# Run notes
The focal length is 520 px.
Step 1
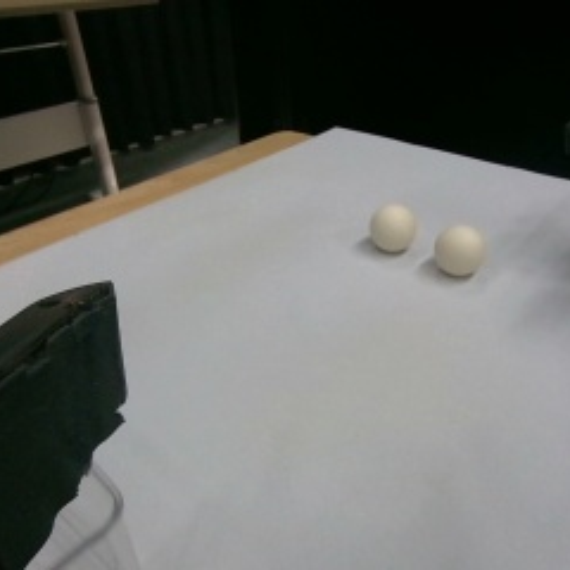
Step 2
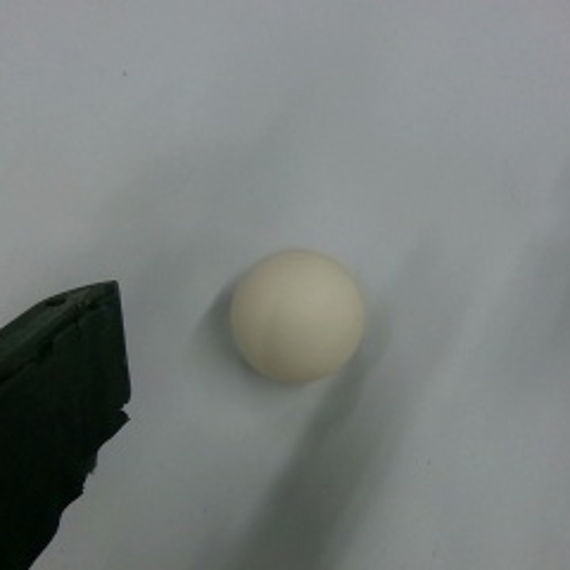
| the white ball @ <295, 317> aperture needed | 4cm |
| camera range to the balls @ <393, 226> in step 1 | 43cm |
